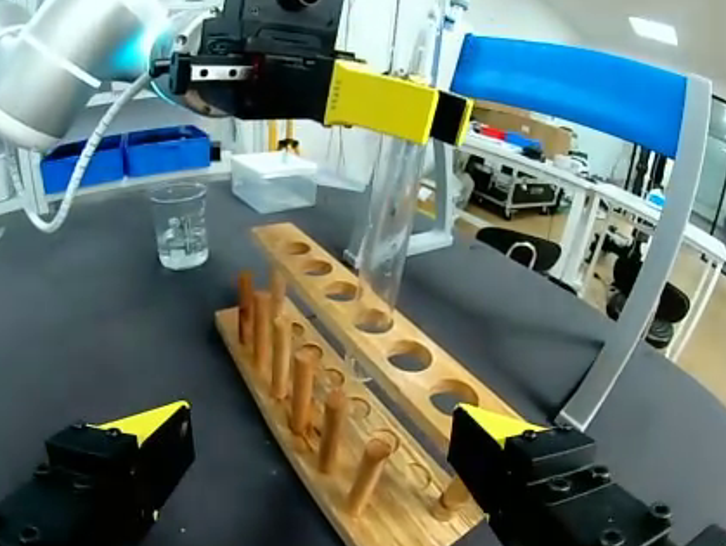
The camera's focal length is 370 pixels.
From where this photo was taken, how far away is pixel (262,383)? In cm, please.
Pixel (262,383) appears at a camera distance of 22.5 centimetres.
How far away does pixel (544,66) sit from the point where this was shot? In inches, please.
In this image, the depth of pixel (544,66) is roughly 9.4 inches.
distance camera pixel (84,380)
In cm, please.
The range from the camera to pixel (84,380) is 20.9 centimetres.
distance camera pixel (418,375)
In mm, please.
Relative to the camera, pixel (418,375) sits at a depth of 154 millimetres.
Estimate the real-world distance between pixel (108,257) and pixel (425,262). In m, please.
The vector from pixel (108,257) to pixel (425,262) has a length of 0.393 metres.
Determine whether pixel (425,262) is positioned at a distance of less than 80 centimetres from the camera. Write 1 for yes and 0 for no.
1
